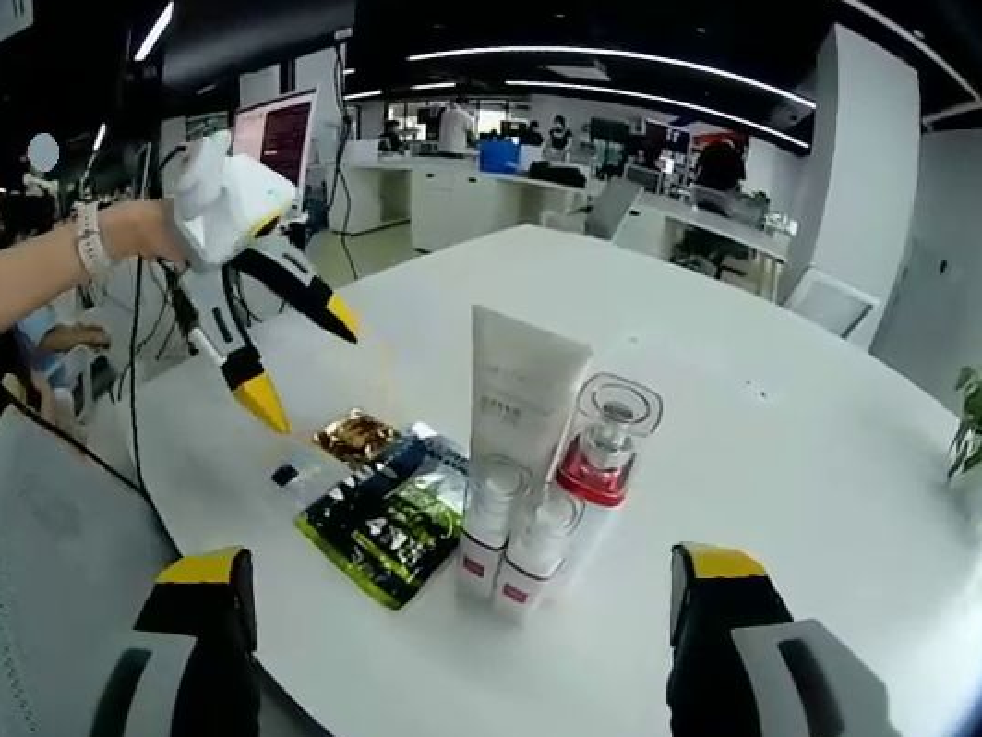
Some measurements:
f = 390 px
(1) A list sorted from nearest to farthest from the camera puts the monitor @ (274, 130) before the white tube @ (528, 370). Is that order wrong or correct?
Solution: Wrong
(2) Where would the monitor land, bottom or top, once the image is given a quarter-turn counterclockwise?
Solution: Bottom
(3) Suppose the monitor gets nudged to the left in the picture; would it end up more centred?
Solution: No
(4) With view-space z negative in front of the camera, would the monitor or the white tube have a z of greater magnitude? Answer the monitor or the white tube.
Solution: The monitor
